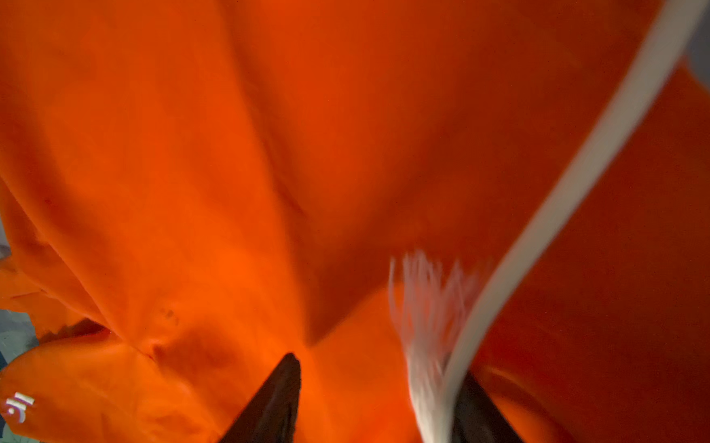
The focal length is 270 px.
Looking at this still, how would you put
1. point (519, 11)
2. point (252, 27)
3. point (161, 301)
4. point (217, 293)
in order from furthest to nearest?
1. point (161, 301)
2. point (217, 293)
3. point (252, 27)
4. point (519, 11)

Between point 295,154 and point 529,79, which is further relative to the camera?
point 295,154

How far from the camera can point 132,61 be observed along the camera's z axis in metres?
0.112

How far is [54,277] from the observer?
0.548ft

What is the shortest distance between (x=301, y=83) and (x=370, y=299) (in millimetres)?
72

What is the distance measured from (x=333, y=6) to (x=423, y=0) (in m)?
0.026

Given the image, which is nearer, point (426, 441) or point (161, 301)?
point (426, 441)

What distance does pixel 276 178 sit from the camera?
0.098 m

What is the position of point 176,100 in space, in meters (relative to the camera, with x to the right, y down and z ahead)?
(-0.069, -0.045, 0.107)

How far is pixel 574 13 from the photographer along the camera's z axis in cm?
5.9

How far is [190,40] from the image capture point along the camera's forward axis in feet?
0.318

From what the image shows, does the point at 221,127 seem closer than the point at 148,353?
Yes

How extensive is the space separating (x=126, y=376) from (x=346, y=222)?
201 millimetres

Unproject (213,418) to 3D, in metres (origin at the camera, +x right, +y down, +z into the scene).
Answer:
(-0.072, 0.094, 0.146)

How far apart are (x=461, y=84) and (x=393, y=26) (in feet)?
0.079

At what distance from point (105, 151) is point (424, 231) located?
152 mm

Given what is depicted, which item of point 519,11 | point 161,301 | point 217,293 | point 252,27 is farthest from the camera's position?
point 161,301

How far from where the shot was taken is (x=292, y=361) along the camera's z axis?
0.089 metres

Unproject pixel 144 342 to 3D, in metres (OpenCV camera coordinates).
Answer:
(-0.119, 0.064, 0.161)

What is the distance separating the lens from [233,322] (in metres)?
0.128

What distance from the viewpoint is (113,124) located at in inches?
4.96

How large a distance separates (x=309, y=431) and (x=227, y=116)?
125 millimetres

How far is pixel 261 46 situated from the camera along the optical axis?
8.7 cm
